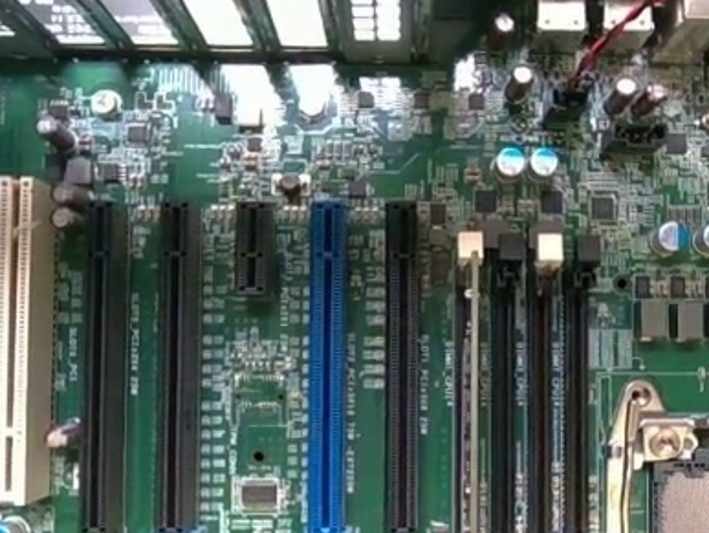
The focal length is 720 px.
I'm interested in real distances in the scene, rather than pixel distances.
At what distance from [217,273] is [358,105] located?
0.063 meters

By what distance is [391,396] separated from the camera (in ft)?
0.647

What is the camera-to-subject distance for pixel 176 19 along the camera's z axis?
0.645ft

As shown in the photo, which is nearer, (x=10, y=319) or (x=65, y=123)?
(x=10, y=319)

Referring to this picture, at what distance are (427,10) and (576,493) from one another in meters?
0.135

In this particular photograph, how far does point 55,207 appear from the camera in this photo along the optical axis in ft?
0.674

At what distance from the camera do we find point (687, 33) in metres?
0.191

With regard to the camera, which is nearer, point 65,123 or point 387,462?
point 387,462

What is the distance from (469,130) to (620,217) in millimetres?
50

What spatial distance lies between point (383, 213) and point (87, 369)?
91mm

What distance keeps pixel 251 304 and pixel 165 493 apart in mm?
56

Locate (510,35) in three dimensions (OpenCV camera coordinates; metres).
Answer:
(0.044, -0.064, 0.205)

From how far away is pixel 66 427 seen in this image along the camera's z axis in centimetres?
19.6

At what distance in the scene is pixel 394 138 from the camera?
21.1 centimetres

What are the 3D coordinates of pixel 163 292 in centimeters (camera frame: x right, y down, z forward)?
(-5.1, 0.7, 20.1)

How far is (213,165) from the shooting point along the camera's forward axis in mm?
213

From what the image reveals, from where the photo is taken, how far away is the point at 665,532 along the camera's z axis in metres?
0.188

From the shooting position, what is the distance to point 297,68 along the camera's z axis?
216 mm

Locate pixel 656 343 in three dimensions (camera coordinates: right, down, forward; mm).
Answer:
(86, 22, 197)

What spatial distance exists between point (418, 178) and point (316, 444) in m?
0.080
